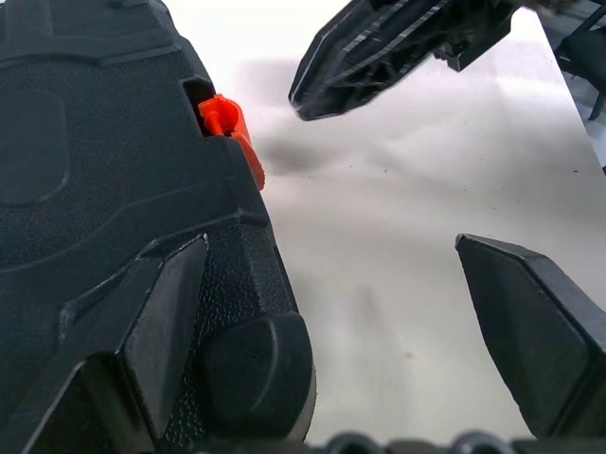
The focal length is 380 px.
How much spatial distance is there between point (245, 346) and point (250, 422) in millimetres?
16

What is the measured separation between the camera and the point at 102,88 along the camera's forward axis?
14.0 centimetres

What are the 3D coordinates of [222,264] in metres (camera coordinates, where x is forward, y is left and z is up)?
(0.100, 0.021, -0.010)

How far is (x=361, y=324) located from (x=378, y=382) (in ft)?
0.07

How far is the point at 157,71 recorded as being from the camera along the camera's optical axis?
147 mm

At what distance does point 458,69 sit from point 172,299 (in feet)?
0.51

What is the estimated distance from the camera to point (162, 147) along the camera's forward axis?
0.12 metres

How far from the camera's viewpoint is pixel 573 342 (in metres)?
0.06

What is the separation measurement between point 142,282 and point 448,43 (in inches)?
5.69

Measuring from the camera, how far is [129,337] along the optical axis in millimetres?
60

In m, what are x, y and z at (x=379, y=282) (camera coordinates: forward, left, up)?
(0.162, -0.034, -0.024)

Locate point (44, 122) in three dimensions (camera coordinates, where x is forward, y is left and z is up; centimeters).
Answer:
(12.7, 8.8, 3.7)

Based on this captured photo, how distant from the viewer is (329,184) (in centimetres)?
19.1

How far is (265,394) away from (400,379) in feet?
0.25

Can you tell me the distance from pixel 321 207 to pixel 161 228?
9.2 centimetres

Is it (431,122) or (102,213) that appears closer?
(102,213)

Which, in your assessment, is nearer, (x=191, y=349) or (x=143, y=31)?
(x=191, y=349)

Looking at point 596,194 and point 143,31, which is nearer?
point 143,31

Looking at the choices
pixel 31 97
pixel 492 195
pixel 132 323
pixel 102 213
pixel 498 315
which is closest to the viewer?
pixel 132 323

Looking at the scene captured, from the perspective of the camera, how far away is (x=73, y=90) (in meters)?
0.14

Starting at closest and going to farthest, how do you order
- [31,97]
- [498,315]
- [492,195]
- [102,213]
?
[498,315]
[102,213]
[31,97]
[492,195]

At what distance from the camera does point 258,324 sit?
9.1cm

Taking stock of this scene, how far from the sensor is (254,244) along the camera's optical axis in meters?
0.10
